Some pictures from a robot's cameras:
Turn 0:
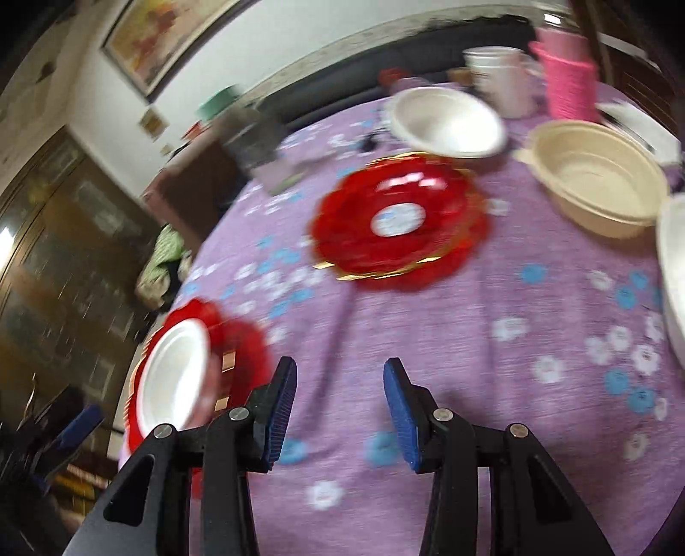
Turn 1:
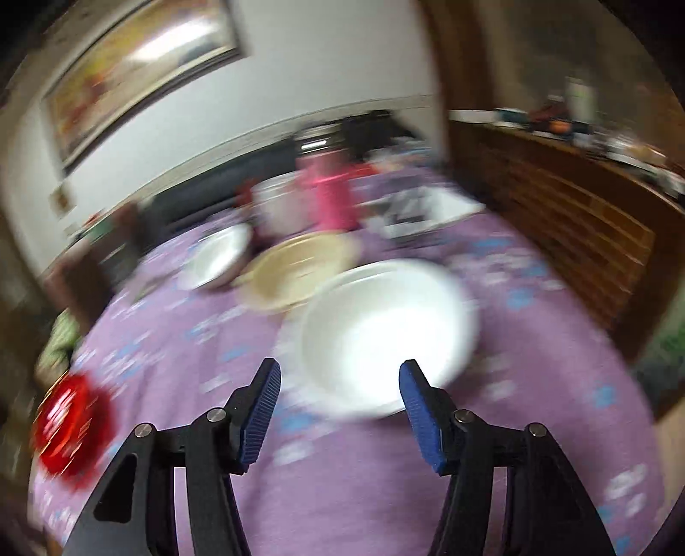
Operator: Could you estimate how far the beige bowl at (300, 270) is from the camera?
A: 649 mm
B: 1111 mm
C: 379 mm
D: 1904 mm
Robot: C
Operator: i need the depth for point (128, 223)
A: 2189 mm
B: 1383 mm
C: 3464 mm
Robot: B
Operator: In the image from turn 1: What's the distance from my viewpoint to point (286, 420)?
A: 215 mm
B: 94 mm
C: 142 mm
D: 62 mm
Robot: A
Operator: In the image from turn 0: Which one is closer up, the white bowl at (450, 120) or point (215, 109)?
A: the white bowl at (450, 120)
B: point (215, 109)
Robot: A
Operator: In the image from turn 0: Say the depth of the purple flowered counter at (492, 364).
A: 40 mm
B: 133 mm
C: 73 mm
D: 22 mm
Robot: B
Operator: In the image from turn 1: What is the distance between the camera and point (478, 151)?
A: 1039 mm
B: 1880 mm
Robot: A
